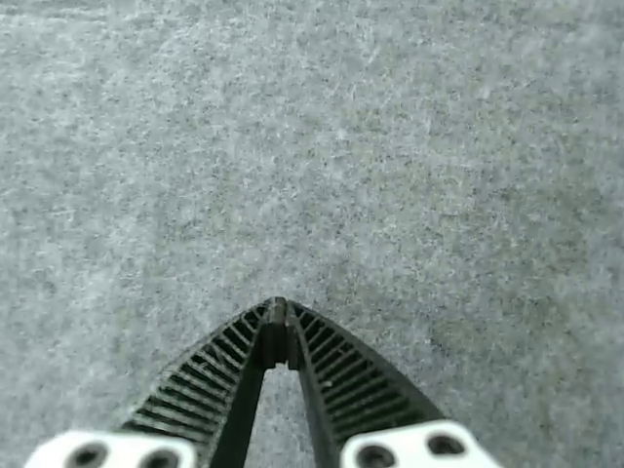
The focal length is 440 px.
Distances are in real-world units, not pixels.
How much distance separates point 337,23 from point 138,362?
143mm

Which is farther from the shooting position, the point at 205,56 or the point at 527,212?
the point at 205,56

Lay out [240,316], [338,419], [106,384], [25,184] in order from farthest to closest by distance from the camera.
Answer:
[25,184] → [106,384] → [240,316] → [338,419]

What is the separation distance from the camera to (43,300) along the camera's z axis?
15.3 cm

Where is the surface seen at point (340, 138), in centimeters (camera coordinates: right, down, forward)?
(1.4, -3.3, 16.0)

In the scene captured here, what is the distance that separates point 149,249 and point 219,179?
0.03 meters

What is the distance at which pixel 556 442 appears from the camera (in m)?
0.13

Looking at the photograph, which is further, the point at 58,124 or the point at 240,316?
the point at 58,124

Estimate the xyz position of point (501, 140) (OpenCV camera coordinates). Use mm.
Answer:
(70, -31, 156)

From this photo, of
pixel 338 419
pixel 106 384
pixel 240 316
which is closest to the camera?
pixel 338 419

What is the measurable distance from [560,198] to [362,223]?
0.07 m

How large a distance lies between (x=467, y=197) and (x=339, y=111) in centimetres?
5.5

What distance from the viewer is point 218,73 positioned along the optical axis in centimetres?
17.1

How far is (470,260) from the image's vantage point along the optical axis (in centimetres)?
14.6

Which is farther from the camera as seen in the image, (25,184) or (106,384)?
(25,184)

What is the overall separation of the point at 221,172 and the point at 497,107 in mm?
101

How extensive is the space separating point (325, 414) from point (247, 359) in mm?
25

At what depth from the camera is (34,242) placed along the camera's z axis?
0.16 m

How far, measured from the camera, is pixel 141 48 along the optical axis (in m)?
0.18

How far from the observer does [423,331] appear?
5.57 inches

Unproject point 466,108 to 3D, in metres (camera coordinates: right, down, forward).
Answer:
(0.059, -0.044, 0.160)

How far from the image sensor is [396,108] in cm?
16.2

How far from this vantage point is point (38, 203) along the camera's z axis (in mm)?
163
